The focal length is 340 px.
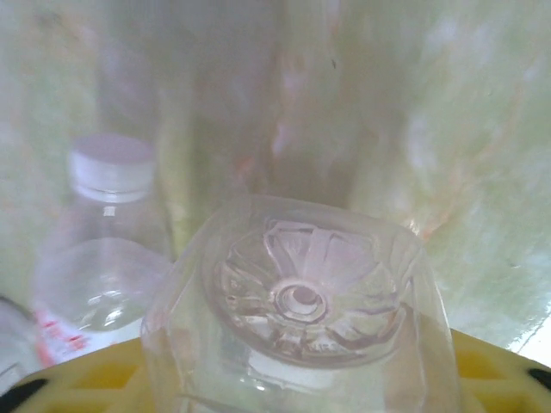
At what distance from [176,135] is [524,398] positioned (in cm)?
15.5

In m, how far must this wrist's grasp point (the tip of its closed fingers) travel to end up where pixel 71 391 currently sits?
0.05

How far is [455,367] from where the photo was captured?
0.233 ft

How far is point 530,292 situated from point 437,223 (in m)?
0.04

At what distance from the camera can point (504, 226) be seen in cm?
11.8

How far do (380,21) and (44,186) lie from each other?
0.23 m

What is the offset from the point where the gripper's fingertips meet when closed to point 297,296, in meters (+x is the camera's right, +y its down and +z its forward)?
(0.004, -0.008, 0.013)

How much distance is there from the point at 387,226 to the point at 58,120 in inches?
7.53

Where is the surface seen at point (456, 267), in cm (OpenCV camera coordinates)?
(6.9, 2.3, 12.9)

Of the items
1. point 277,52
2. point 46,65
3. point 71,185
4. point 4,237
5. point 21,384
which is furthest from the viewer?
point 4,237

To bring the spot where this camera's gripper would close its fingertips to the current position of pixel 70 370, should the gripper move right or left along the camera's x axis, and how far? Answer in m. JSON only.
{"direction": "left", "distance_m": 0.044}

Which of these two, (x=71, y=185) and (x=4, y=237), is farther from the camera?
(x=4, y=237)

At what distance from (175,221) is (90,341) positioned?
0.224ft

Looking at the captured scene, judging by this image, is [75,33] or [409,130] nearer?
[409,130]

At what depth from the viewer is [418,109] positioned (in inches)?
4.56

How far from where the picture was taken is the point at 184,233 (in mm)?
183

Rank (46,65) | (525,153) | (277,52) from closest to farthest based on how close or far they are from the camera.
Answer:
(525,153), (277,52), (46,65)

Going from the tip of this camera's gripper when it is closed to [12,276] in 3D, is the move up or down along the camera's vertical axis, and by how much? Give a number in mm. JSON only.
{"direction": "down", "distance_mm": 24}

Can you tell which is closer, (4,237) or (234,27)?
(234,27)

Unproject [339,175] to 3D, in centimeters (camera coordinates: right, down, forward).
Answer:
(2.5, -1.3, 13.6)

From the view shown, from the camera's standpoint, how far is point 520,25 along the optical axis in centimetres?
9.7

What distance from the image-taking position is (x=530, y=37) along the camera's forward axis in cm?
9.7

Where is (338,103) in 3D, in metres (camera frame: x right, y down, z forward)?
(0.023, -0.039, 0.126)

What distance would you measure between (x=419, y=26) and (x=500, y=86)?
32 millimetres

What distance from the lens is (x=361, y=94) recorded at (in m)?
0.12

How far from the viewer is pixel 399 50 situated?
0.368 ft

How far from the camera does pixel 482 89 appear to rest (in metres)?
0.11
